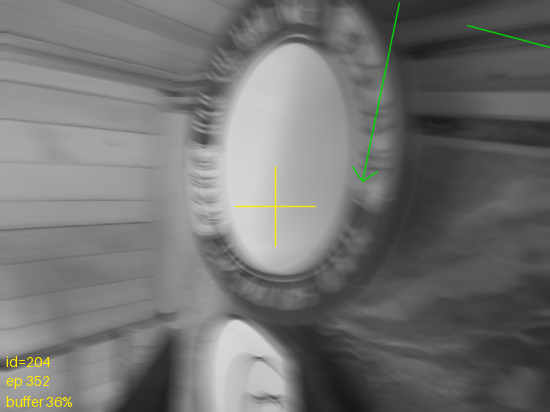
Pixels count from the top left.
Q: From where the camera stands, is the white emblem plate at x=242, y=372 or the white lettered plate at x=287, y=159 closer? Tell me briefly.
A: The white lettered plate, I think.
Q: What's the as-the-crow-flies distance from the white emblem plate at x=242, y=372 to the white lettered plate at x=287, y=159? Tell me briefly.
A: Just about 18.0 centimetres.
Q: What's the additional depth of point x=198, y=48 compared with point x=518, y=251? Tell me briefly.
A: 18.5 centimetres behind.
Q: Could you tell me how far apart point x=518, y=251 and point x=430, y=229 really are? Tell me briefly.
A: 2.4 centimetres
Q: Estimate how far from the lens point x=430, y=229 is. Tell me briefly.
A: 11.2 centimetres.
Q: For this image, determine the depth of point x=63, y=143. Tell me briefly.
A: Roughly 38.3 centimetres from the viewpoint.
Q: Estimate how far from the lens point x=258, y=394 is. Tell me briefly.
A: Approximately 19.9 centimetres.
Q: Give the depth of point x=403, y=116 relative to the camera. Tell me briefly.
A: 9.3 centimetres.
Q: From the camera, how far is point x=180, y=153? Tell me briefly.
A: About 33.6 centimetres from the camera.
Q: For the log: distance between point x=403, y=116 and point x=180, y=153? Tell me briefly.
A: Estimated: 30.7 centimetres.
